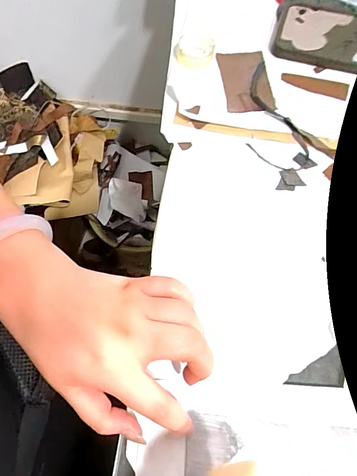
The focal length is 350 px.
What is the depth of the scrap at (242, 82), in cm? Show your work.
Edge pixels: (239, 53), (252, 112)
Physical span ≈ 6.5 cm
Span in pixels = √((252 − 239)² + (112 − 53)²) = 60 px
Distance from the camera = focal length × physical span ÷ span in pixels = 350 × 6.5 ÷ 60 = 37.9 cm
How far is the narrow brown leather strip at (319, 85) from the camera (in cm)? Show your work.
Edge pixels: (281, 76), (348, 93)
Physical span ≈ 7.5 cm
Span in pixels = √((348 − 281)² + (93 − 76)²) = 69 px
Distance from the camera = focal length × physical span ÷ span in pixels = 350 × 7.5 ÷ 69 = 38.0 cm
